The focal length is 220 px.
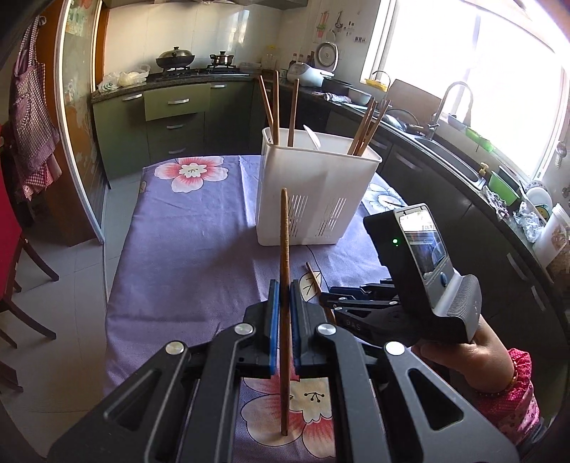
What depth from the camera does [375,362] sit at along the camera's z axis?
6.5 cm

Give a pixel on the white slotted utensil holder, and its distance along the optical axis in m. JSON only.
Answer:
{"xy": [317, 192], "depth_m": 0.262}

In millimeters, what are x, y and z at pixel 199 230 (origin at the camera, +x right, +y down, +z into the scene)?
(-130, -5, 324)

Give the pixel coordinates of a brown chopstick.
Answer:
(284, 242)

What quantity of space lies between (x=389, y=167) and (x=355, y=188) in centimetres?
71.4

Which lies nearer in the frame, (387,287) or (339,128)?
(387,287)

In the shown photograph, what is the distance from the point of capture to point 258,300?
25.9 cm

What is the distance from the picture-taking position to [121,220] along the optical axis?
1.202m

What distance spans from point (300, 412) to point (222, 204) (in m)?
0.338

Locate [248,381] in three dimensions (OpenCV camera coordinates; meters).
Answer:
(-0.036, 0.155, 0.188)

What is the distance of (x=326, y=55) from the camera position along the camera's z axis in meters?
1.256

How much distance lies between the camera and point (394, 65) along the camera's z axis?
1117 mm

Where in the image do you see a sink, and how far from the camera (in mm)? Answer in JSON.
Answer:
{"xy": [444, 152], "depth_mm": 897}

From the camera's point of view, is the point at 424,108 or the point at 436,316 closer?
the point at 436,316

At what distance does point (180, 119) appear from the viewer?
1.368 metres

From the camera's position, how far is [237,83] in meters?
1.400

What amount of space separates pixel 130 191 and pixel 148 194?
1.438m

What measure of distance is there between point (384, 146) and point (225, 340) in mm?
969

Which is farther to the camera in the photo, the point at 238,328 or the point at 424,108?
the point at 424,108

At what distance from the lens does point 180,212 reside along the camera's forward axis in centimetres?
34.4
